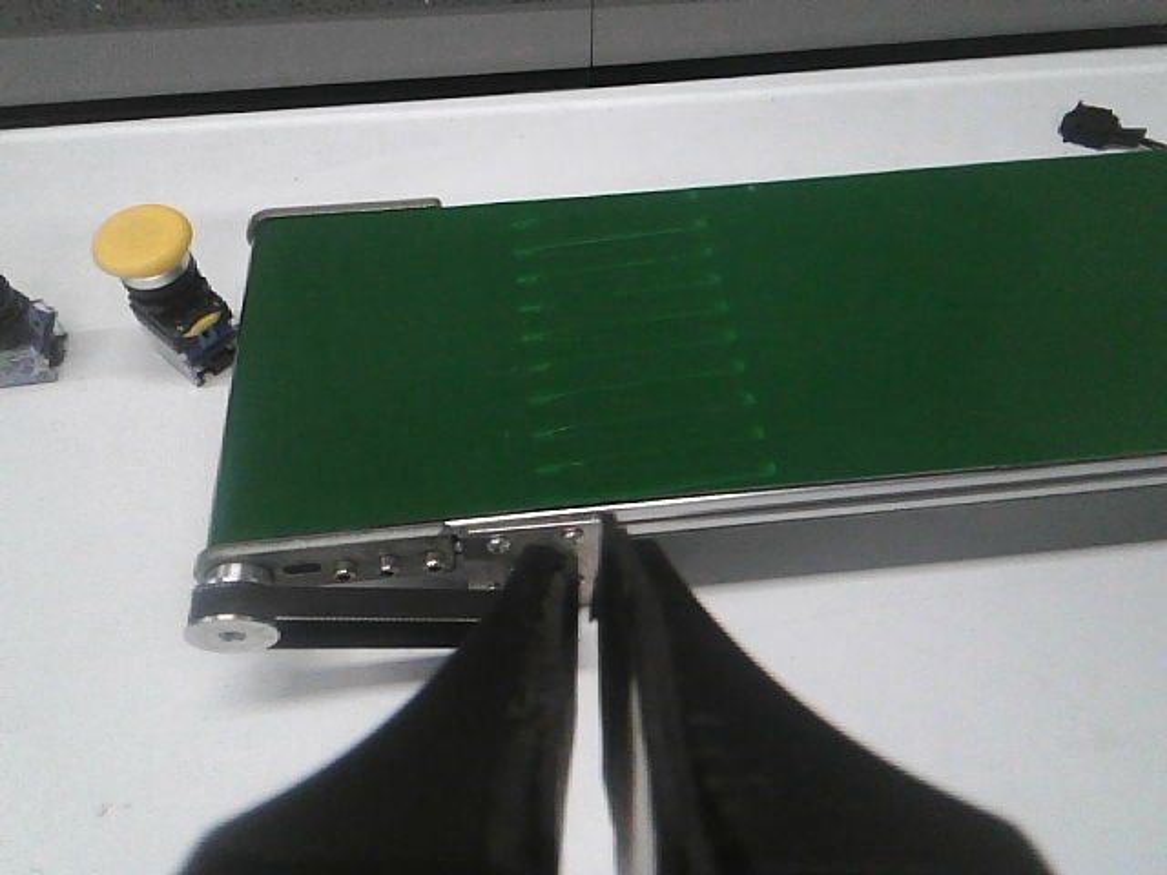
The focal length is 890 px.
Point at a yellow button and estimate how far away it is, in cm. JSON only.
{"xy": [143, 241], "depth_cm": 35.9}
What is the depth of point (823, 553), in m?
0.339
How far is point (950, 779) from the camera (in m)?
0.311
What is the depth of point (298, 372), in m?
0.329
